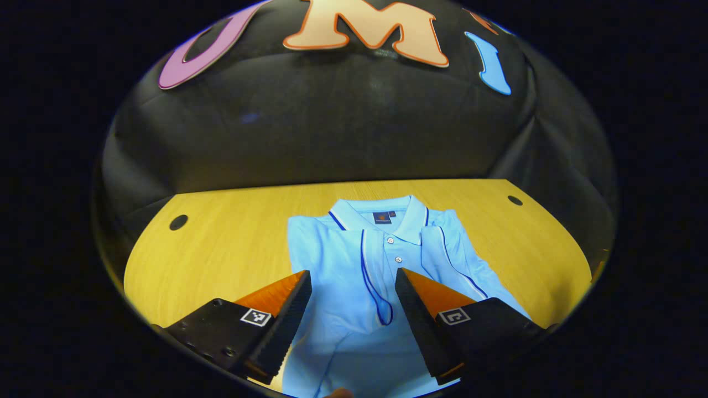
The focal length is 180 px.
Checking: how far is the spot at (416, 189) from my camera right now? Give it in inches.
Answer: The spot at (416, 189) has a depth from the camera of 14.0in.
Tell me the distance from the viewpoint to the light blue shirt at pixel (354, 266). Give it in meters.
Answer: Along the camera's viewing axis, the light blue shirt at pixel (354, 266) is 0.184m out.
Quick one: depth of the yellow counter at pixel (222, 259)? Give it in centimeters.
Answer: The camera sees the yellow counter at pixel (222, 259) at a depth of 17.8cm.
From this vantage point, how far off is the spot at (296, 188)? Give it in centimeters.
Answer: Measured from the camera, the spot at (296, 188) is 34.5cm away.
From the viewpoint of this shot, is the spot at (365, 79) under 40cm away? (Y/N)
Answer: Y
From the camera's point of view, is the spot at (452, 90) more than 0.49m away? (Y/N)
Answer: N
